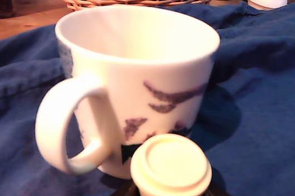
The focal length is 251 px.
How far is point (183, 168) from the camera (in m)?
0.103
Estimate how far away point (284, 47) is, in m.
0.238
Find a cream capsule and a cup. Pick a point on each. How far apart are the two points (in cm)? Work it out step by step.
Cream capsule: at (170, 169), depth ≈ 10.3 cm
Cup: at (140, 82), depth ≈ 10.4 cm
Difference in the image plane ≈ 3.8 cm
Depth difference = 10.4 - 10.3 = 0.1 cm
Distance = √(difference in the image plane² + depth difference²) = √(3.8² + 0.1²) = 3.8 cm
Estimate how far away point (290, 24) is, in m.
0.275
